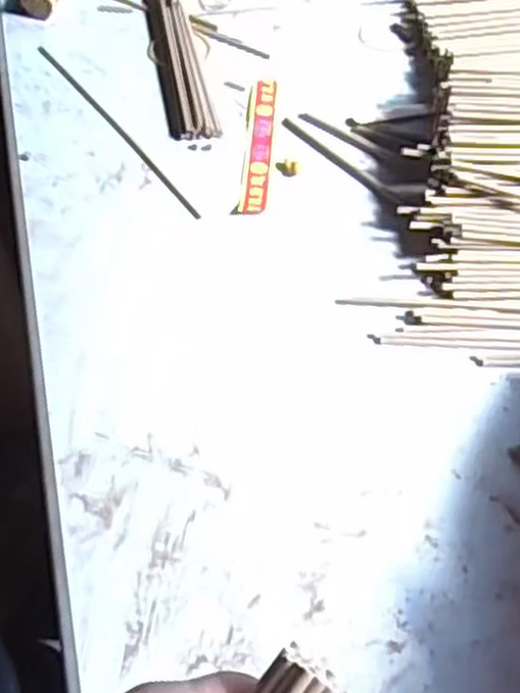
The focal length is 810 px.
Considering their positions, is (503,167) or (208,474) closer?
(208,474)

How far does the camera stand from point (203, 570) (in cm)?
38.8

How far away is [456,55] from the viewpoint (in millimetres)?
537

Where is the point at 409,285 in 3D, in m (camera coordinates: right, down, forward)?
(0.086, -0.035, 0.476)

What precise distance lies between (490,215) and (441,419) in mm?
126

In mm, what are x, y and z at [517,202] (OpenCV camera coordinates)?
(147, -82, 476)

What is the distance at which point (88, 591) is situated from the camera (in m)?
0.380

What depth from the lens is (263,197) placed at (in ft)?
1.665

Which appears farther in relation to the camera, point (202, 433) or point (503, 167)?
point (503, 167)

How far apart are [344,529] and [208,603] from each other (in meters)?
0.076

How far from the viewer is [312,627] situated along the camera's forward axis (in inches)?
14.80

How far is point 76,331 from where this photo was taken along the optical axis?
0.454 m

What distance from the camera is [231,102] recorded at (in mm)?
547

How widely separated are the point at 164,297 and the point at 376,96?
8.36 inches

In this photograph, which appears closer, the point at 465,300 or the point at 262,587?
the point at 262,587

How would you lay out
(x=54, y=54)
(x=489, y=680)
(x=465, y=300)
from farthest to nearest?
(x=54, y=54) > (x=465, y=300) > (x=489, y=680)

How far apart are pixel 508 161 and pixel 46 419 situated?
30.0cm

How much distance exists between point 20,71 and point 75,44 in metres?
0.046

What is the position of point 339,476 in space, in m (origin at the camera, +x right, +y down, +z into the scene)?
(0.040, 0.066, 0.414)

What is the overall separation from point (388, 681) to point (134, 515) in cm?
14.1

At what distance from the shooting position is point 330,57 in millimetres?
577

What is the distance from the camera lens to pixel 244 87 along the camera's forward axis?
0.557 metres

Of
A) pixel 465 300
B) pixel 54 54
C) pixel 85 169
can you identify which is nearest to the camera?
pixel 465 300
